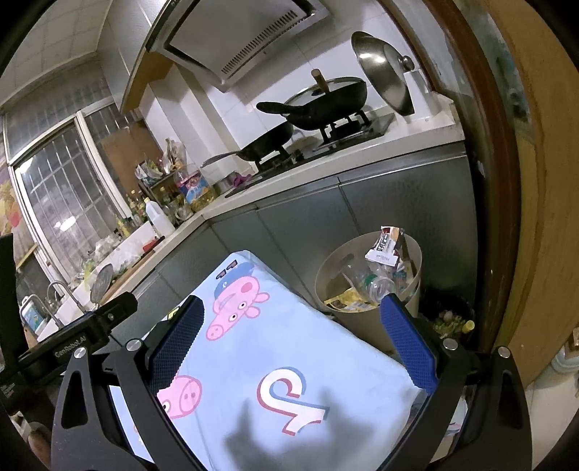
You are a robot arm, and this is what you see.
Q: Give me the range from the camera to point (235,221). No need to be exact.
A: 98 centimeters.
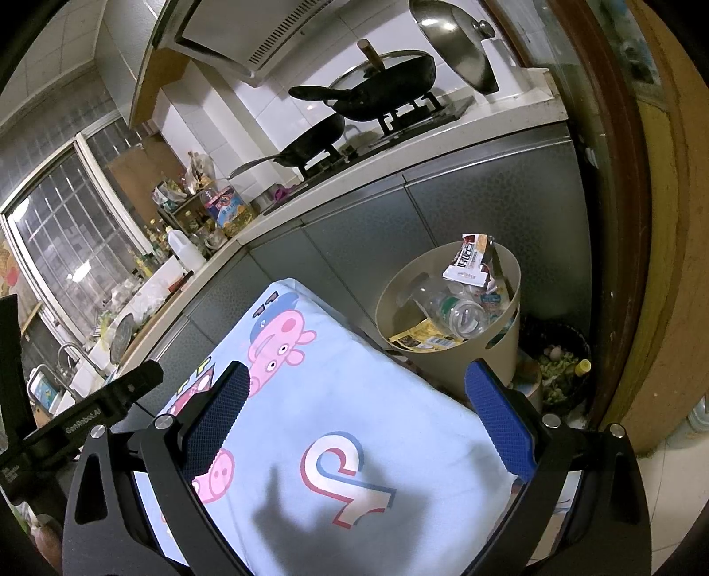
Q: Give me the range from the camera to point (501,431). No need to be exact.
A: 8 centimeters.
